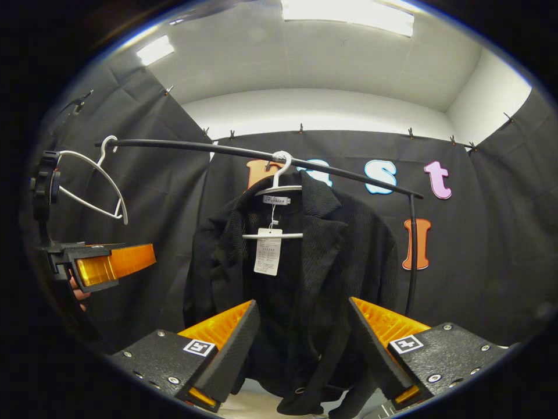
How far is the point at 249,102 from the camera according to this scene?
6.779 feet

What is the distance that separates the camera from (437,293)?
60.4cm

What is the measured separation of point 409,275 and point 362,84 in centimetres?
253.2

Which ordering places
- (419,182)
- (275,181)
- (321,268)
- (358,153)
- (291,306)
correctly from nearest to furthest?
(321,268)
(291,306)
(275,181)
(419,182)
(358,153)

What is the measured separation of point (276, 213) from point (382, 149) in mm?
1063

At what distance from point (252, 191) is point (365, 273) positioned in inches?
10.23

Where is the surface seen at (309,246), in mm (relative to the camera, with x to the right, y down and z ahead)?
(41, 56, 244)

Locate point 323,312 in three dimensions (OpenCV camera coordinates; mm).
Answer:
(64, 178, 240)

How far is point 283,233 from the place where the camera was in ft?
1.120

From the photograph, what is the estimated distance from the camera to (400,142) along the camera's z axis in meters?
1.011

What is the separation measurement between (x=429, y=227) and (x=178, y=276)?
59.18 inches

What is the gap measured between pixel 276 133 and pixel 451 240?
4.777 feet

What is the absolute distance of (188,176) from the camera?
3.935 feet

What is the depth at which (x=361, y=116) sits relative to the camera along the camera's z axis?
1.728 metres

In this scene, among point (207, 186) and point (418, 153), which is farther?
point (207, 186)

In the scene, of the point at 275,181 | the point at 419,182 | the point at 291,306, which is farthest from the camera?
the point at 419,182

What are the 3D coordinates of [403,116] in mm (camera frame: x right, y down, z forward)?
(1518, -1364, 1674)

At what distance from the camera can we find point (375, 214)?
0.844 ft

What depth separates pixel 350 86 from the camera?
1839mm

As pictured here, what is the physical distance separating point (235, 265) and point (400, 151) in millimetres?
1240

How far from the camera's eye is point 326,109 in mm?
1843

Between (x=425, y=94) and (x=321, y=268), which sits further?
(x=425, y=94)

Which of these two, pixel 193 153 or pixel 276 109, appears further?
pixel 276 109
